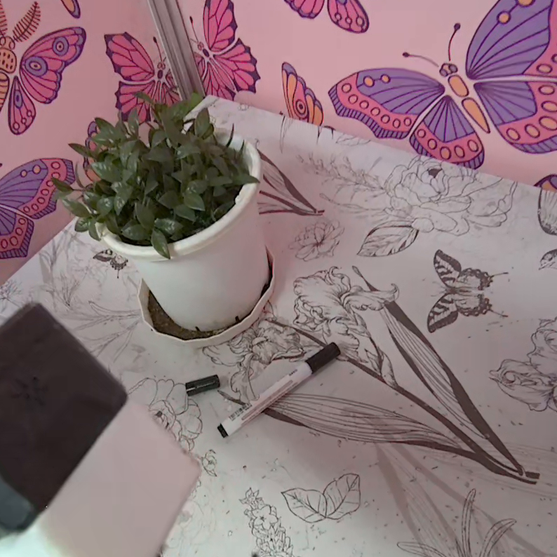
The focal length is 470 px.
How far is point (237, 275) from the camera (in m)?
0.470
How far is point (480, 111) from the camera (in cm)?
51.2
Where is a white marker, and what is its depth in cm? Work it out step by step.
Pixel: (330, 351)
Opposite edges: (220, 432), (337, 346)
Apparent size = √((337 - 220)² + (432 - 346)²) = 145 px
Actual size ≈ 13.7 cm
Depth = focal length · actual size / apparent size = 470 · 13.7 / 145 = 44.4 cm
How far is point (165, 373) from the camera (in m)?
0.518
